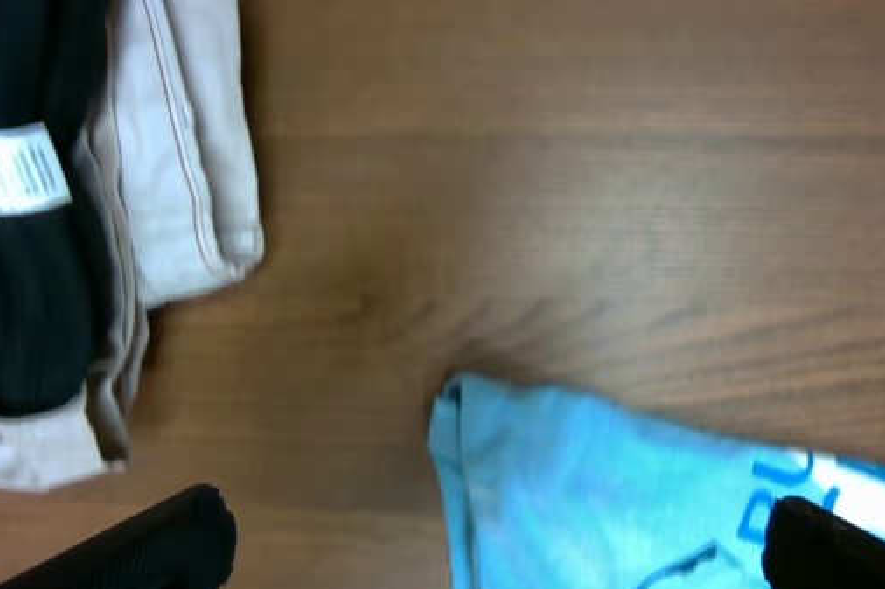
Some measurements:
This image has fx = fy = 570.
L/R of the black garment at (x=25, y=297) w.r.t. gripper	Left
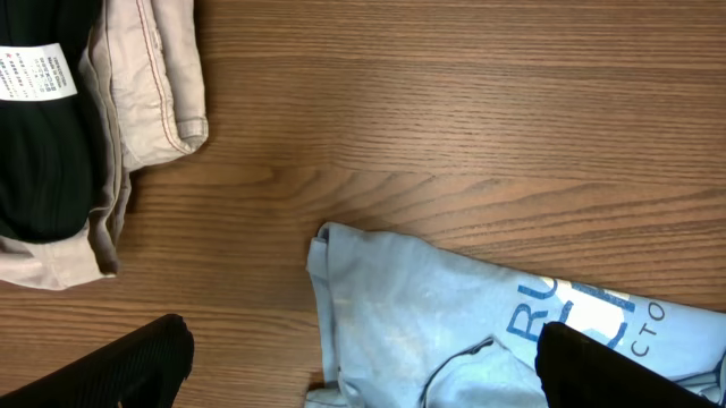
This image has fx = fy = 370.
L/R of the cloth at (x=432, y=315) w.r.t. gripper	Right
